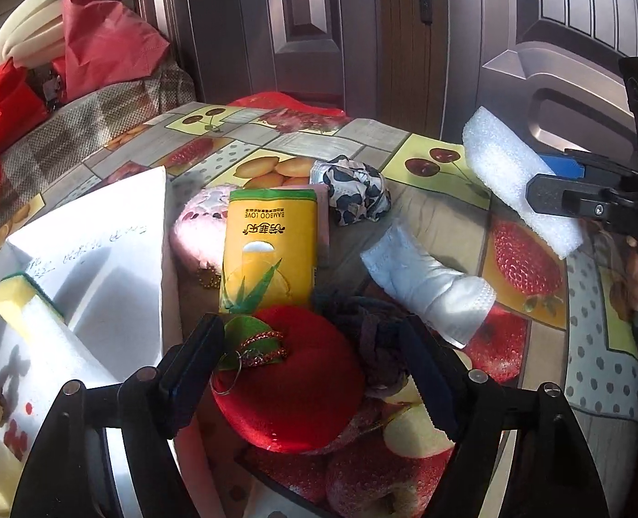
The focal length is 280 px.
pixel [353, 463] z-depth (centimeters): 11.1
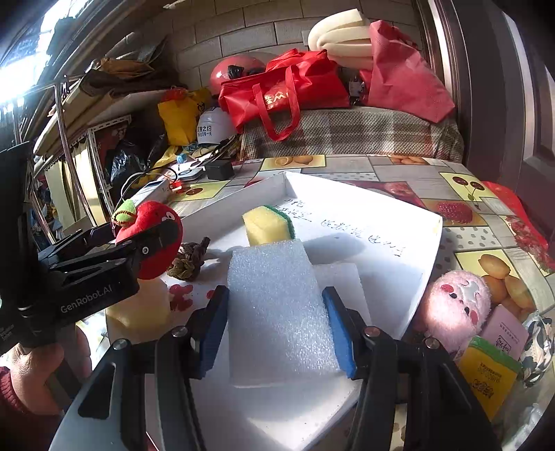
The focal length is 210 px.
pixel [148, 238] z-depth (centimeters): 12.3
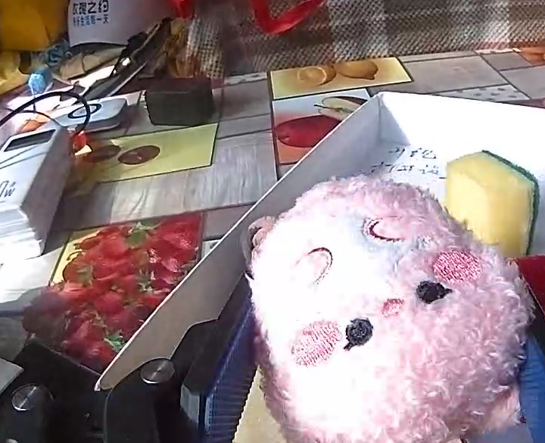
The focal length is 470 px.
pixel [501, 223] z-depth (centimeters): 19.5
